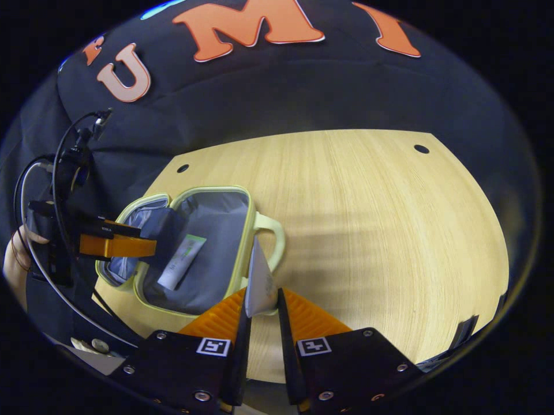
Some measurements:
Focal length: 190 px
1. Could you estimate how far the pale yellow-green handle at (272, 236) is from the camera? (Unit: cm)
~35.9 centimeters
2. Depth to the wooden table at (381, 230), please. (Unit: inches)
~12.5 inches
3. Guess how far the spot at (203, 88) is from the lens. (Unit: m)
~0.444 meters
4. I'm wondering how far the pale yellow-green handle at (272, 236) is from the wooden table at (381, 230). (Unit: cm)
~21.5 centimeters
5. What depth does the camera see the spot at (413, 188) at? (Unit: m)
~0.363 meters
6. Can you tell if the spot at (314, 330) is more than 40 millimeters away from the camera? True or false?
true
